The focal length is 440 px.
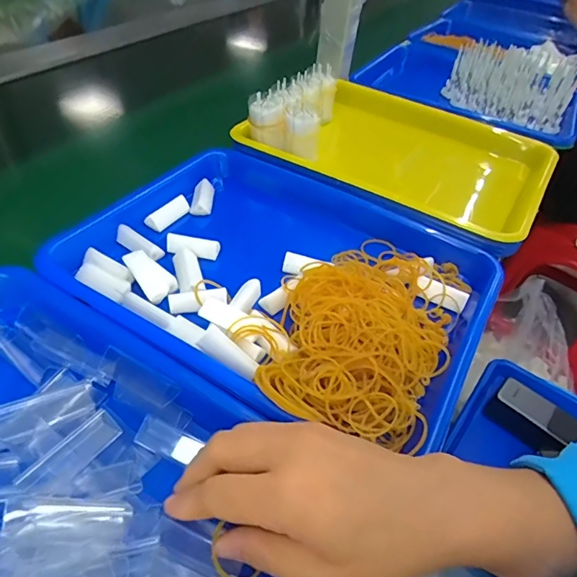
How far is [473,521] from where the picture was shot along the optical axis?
0.663 feet

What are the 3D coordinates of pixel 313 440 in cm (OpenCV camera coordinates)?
(1.2, 7.3, 21.2)

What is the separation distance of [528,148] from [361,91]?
23.6cm

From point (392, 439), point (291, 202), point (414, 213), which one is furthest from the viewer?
point (291, 202)

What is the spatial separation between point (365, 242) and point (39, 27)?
1.267 meters

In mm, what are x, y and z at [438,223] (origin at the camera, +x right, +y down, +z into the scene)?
(142, -62, 417)

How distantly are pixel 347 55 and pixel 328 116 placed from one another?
12.5 cm

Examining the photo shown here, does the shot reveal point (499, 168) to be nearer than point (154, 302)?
No

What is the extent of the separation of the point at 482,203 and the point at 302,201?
0.348 metres

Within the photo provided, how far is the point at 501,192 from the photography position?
0.640m

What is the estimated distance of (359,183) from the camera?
2.425 feet

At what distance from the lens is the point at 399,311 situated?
13.53 inches

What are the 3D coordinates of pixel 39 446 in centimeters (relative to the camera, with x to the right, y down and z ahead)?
(-15.2, 9.6, 26.9)

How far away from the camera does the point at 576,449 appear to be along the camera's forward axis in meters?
0.268

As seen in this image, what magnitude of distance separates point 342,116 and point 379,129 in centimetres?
6.2

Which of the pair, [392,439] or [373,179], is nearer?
[392,439]

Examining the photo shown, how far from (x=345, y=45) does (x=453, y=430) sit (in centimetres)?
58.5

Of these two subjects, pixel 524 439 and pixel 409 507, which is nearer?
pixel 409 507

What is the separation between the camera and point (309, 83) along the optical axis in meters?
0.525

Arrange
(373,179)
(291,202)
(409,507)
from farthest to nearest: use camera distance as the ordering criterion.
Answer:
(373,179) > (291,202) > (409,507)

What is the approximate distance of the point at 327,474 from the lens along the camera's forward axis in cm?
20.1

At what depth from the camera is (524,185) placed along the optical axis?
0.612 m

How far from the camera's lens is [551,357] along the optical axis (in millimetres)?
1224
